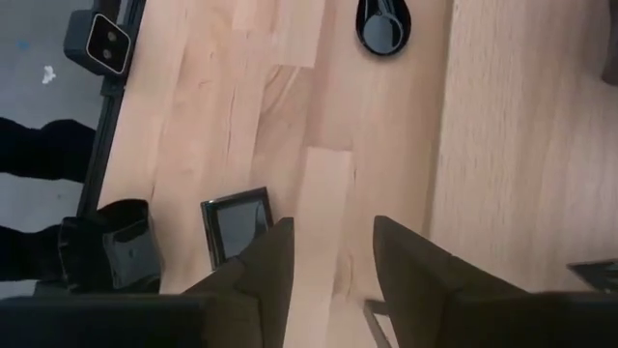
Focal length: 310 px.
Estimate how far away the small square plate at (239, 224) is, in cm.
26.9
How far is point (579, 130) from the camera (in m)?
0.13
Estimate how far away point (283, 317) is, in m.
0.08
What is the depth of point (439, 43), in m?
0.29
